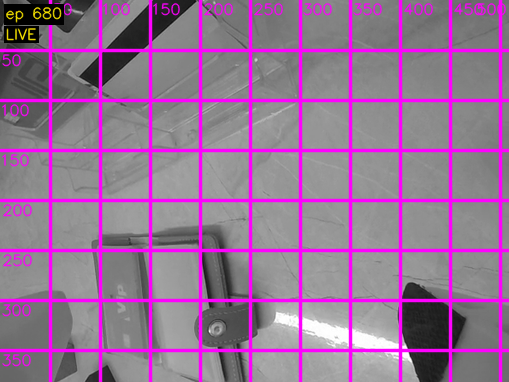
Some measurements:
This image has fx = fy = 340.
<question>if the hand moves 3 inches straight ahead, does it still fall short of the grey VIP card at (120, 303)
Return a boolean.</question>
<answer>True</answer>
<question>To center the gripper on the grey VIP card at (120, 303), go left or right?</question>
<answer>Left</answer>
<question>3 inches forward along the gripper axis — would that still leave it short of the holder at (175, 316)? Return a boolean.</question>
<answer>True</answer>
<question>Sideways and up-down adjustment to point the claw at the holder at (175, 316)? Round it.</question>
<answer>Left by 2 inches, down by 5 inches</answer>
